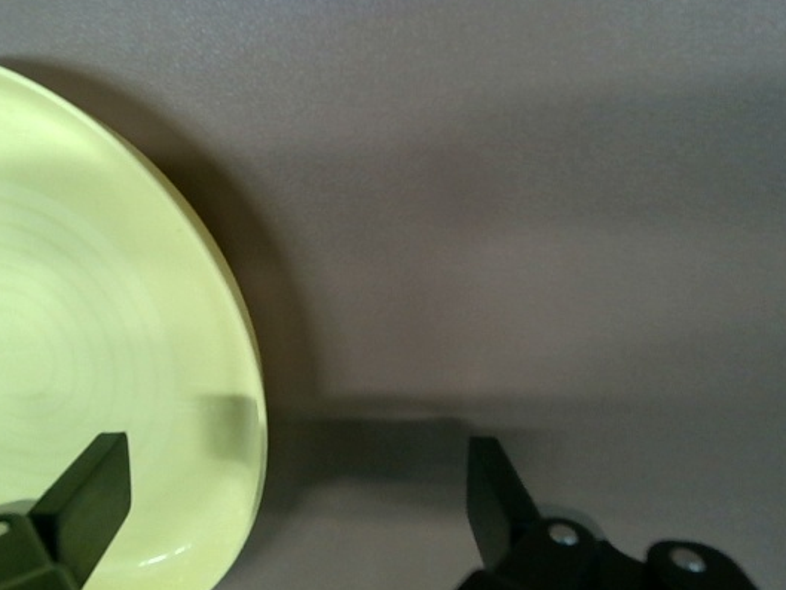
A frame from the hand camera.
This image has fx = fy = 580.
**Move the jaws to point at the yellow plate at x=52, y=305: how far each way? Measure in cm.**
7.5 cm left, 4.0 cm up

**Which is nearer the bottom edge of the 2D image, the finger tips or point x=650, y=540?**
point x=650, y=540

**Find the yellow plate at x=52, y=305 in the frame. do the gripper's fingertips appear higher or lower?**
lower

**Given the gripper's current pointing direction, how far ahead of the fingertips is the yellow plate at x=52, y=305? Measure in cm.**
1.1 cm

